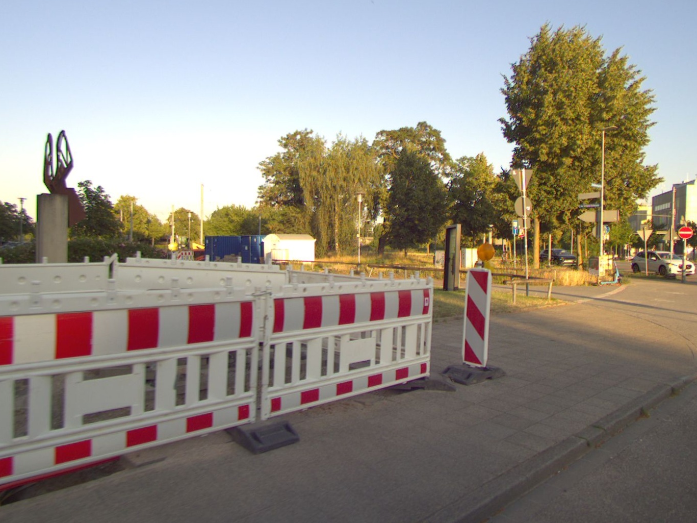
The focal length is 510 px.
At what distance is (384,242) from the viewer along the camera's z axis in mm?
44099

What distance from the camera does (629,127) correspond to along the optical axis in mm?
24248

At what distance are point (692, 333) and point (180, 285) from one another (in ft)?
29.0

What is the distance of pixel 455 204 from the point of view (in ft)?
180

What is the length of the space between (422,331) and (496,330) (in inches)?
52.4

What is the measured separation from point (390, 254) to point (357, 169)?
24.8ft

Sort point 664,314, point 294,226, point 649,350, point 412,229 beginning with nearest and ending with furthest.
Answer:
1. point 649,350
2. point 664,314
3. point 412,229
4. point 294,226

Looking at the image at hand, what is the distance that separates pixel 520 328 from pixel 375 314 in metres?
5.27

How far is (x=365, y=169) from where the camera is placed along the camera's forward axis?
145 feet

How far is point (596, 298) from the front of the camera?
1498 cm

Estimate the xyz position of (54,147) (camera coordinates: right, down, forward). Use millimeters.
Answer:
(-8830, -3298, 14683)

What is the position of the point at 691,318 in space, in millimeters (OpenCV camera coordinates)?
(7371, 1174, 11362)

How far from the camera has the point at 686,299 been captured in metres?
15.6

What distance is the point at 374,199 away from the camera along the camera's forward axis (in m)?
46.0

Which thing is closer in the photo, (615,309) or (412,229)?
(615,309)

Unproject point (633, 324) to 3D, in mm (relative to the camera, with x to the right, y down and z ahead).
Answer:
(5542, 1178, 10244)

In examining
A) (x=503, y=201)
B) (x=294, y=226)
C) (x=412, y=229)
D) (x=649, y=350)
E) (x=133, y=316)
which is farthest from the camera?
(x=294, y=226)

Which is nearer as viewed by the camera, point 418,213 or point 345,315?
point 345,315

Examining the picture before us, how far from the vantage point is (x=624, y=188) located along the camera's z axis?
123ft

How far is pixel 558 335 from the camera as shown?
27.9 ft

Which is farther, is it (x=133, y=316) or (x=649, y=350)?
(x=649, y=350)

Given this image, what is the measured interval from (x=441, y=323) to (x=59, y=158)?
12.2 m

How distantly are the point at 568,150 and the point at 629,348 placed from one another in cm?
1828
